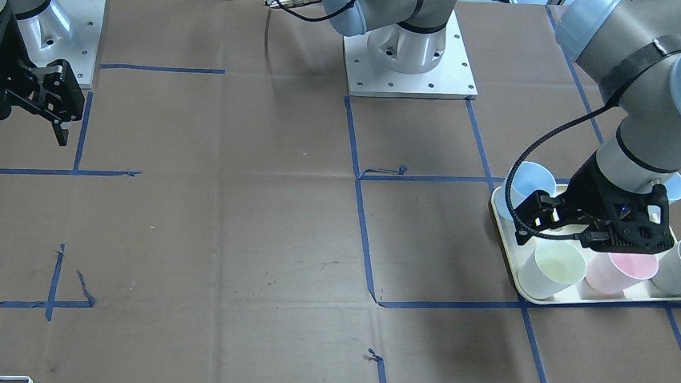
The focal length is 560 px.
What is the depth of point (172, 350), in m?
0.81
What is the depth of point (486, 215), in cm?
95.5
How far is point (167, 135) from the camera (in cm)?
100.5
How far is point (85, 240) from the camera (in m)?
0.90
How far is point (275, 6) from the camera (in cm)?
113.8
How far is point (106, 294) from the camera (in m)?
0.86
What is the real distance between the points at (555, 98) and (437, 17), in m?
0.31
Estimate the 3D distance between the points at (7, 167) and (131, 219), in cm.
24.1
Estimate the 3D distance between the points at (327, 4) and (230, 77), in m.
0.23
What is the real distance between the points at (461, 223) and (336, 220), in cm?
21.3
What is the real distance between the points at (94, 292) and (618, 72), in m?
0.73
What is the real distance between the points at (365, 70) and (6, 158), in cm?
68.4
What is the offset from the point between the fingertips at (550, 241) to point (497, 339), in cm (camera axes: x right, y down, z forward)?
-4.6, 15.1, 6.7
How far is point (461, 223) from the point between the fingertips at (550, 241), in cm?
18.1
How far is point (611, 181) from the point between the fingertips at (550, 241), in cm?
18.5
